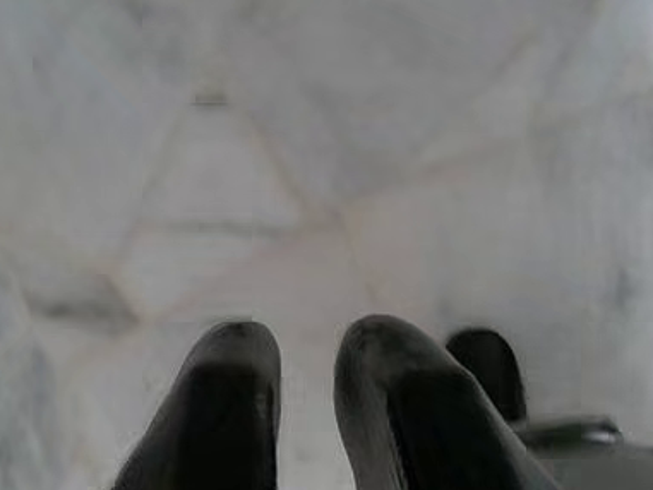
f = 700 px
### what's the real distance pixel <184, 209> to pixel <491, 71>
~12.7 inches

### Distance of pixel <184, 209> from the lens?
~27.3 inches

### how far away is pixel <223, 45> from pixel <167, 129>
~4.0 inches

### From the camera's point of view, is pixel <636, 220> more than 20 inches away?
yep

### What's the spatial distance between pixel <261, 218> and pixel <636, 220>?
~13.6 inches

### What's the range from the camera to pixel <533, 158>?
~26.7 inches

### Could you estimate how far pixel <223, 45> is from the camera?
~27.9 inches

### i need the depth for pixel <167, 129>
~27.7 inches

